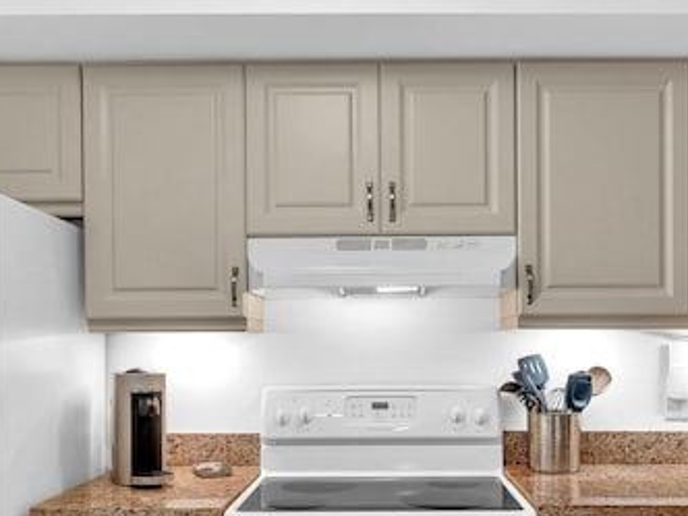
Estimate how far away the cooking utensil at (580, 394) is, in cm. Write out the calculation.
Edges: (579, 370), (579, 412)
Physical size ≈ 12.9 cm
Size in the image = 412 - 370 = 42 px
Focal length ≈ 830 px
Depth = focal length · physical size / size in the image = 830 · 12.9 / 42 = 254.9 cm
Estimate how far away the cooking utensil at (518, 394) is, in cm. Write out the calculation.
Edges: (501, 384), (541, 408)
Physical size ≈ 14.6 cm
Size in the image = √((541 - 501)² + (408 - 384)²) = 47 px
Depth = focal length · physical size / size in the image = 830 · 14.6 / 47 = 257.8 cm
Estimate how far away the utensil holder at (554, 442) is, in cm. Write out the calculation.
Edges: (554, 410), (554, 474)
Physical size ≈ 19.6 cm
Size in the image = 474 - 410 = 64 px
Depth = focal length · physical size / size in the image = 830 · 19.6 / 64 = 254.2 cm
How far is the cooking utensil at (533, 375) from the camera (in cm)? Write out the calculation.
Edges: (525, 355), (544, 403)
Physical size ≈ 16.1 cm
Size in the image = √((544 - 525)² + (403 - 355)²) = 52 px
Depth = focal length · physical size / size in the image = 830 · 16.1 / 52 = 257.0 cm
